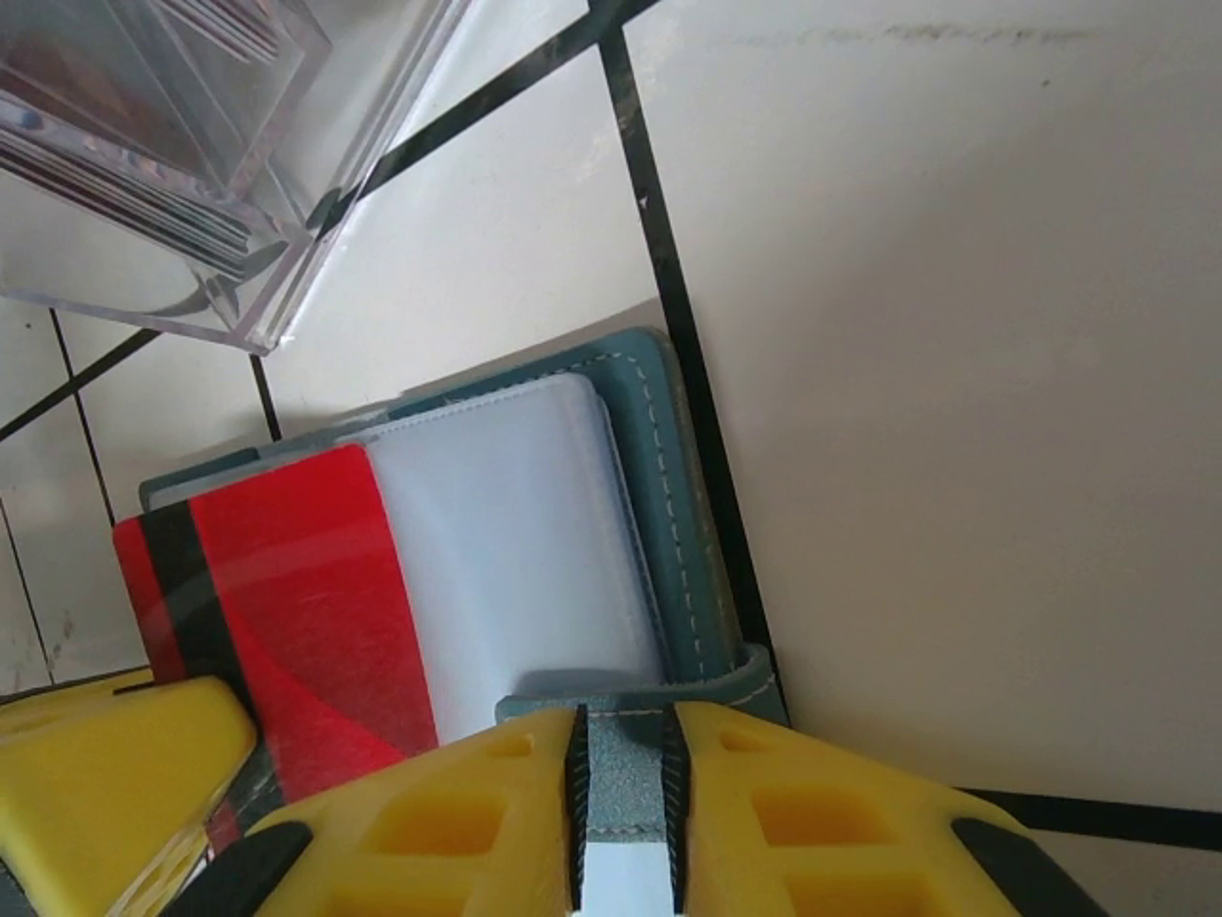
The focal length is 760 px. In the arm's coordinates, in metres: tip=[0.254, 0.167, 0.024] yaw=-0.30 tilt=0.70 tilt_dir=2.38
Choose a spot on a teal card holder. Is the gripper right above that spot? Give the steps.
Teal card holder: at (678, 556)
Going straight down, the gripper lands at: (638, 736)
Offset right in the picture ≈ 0.003 m
Offset up in the picture ≈ 0.023 m
Picture right, in the arm's axes = (cos(yaw), sin(yaw)) = (cos(-0.30), sin(-0.30)) = (0.955, -0.296)
Picture up, in the arm's axes = (-sin(yaw), cos(yaw)) = (0.296, 0.955)
Move = offset right * picture right + offset up * picture up = 0.003 * (0.955, -0.296) + 0.023 * (0.296, 0.955) = (0.010, 0.021) m
Goal = tip + move = (0.254, 0.167) + (0.010, 0.021) = (0.264, 0.188) m
Length of the move = sqrt(0.010^2 + 0.021^2) = 0.023 m
Lined up (within 0.02 m)? 0.023 >= 0.02, so no
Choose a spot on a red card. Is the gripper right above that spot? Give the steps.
Red card: at (268, 612)
Going straight down, the gripper lands at: (638, 736)
Offset right in the picture ≈ -0.076 m
Offset up in the picture ≈ 0.003 m
Picture right, in the arm's axes = (cos(yaw), sin(yaw)) = (cos(-0.30), sin(-0.30)) = (0.955, -0.296)
Picture up, in the arm's axes = (-sin(yaw), cos(yaw)) = (0.296, 0.955)
Move = offset right * picture right + offset up * picture up = -0.076 * (0.955, -0.296) + 0.003 * (0.296, 0.955) = (-0.072, 0.025) m
Goal = tip + move = (0.254, 0.167) + (-0.072, 0.025) = (0.182, 0.192) m
Length of the move = sqrt((-0.072)^2 + 0.025^2) = 0.076 m
Lined up (within 0.02 m)? 0.076 >= 0.02, so no
